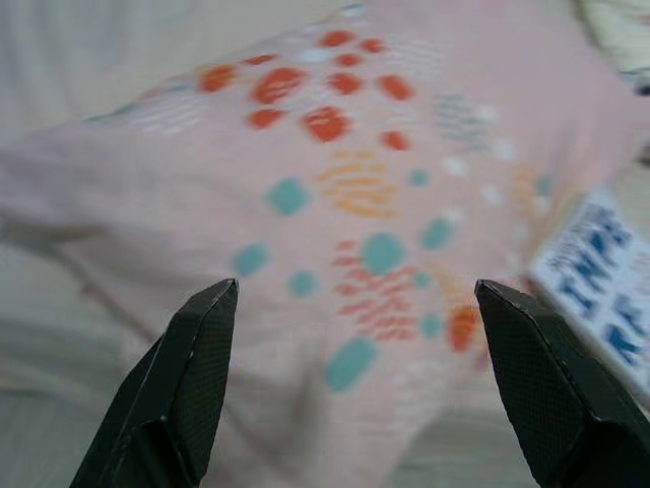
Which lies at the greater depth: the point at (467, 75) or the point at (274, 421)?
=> point at (467, 75)
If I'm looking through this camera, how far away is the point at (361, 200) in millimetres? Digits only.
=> 288
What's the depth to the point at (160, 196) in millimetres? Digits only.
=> 279
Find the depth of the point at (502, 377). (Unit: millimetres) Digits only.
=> 99
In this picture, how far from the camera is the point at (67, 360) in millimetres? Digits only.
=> 385
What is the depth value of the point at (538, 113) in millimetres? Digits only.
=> 412
